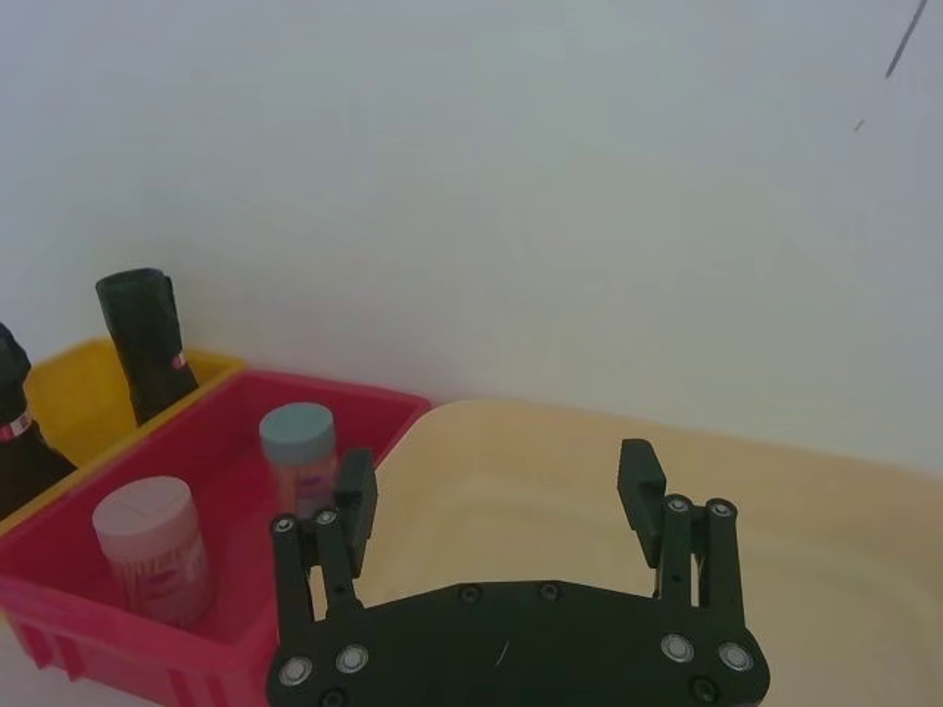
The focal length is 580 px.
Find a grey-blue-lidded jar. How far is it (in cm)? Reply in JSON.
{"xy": [299, 441], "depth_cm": 37.5}
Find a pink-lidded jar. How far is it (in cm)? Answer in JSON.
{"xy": [145, 523], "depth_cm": 30.7}
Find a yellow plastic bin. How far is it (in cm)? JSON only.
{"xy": [77, 391], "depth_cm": 52.3}
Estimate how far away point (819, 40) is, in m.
0.293
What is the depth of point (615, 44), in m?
0.325
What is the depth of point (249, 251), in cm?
46.9
